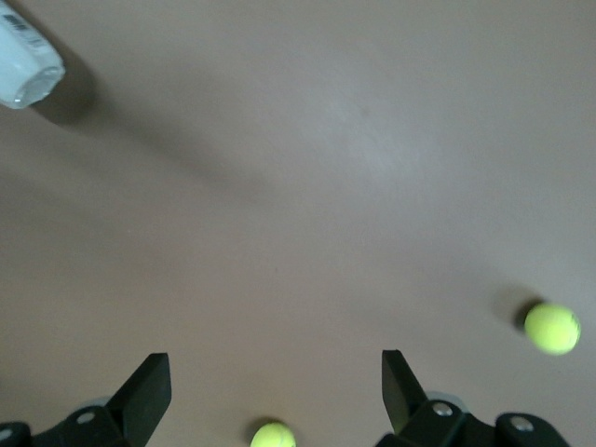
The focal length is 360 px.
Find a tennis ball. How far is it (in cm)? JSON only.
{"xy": [551, 325], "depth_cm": 50.2}
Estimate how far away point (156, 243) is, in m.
0.445
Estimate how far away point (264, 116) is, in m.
0.409
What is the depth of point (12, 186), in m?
0.403
